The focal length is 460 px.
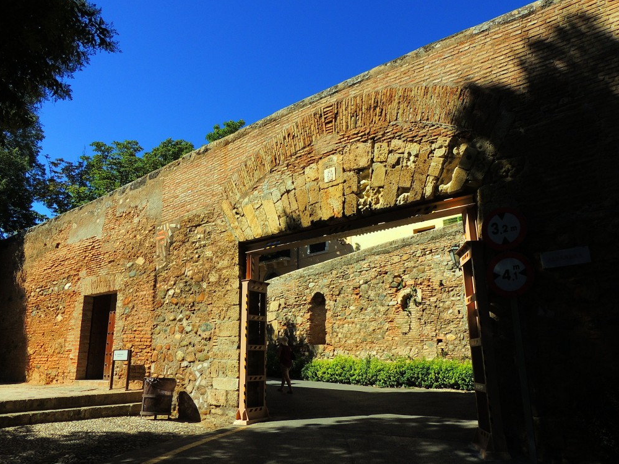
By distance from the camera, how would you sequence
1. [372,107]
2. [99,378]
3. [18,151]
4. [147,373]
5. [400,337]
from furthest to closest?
[18,151], [400,337], [99,378], [147,373], [372,107]

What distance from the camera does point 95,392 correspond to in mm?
7586

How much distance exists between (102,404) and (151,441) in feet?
7.36

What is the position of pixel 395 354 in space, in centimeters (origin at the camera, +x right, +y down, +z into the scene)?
(260, 367, 1380)

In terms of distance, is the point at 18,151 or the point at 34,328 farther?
the point at 18,151

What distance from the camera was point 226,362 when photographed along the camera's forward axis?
22.4 ft

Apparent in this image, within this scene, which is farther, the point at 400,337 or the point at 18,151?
the point at 18,151

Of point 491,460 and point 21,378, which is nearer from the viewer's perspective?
point 491,460

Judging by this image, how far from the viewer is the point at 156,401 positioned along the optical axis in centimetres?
712

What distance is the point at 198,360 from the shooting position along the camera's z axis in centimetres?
722

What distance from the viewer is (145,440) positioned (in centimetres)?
573

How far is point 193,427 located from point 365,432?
2.63 metres

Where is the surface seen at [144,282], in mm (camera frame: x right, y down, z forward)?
(-3104, 948, 8637)

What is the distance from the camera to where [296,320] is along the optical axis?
16984mm

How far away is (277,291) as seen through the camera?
1822 cm

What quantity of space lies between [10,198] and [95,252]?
8.71m

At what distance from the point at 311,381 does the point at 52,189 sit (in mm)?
15037

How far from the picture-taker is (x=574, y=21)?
15.7 ft

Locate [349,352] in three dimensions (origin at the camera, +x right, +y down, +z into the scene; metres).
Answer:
(1.32, 3.98, 15.12)

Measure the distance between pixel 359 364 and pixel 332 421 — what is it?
7.64 metres

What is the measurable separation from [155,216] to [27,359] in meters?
5.97

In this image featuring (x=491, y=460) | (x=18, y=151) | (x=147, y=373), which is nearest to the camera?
(x=491, y=460)

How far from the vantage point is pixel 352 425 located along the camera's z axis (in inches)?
235
